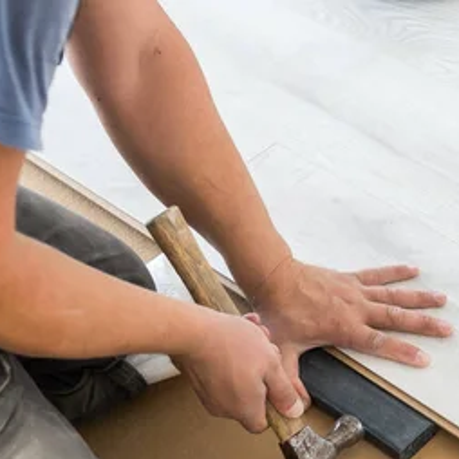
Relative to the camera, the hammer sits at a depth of 1.36 metres.
